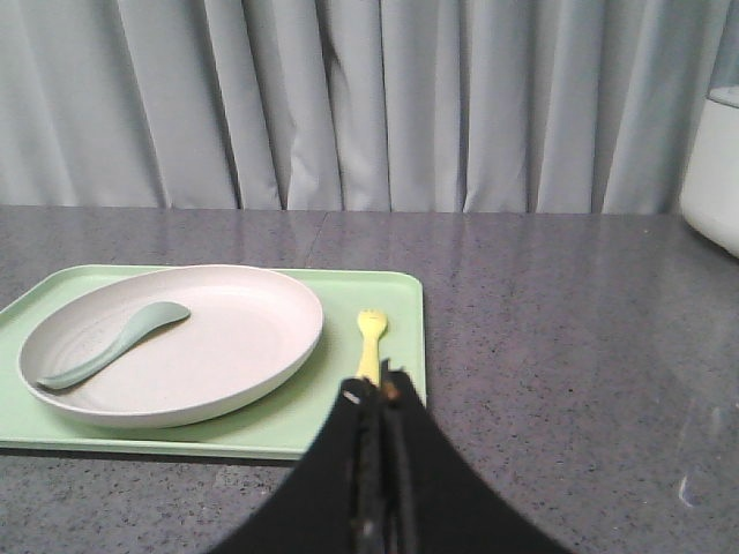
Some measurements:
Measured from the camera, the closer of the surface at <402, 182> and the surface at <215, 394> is the surface at <215, 394>.
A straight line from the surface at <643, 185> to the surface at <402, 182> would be 326 mm long.
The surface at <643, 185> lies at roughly 776 mm from the camera.
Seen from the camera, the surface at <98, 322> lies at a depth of 494 mm.
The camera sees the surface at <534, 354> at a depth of 467 mm.
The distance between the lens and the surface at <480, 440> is 374 mm.
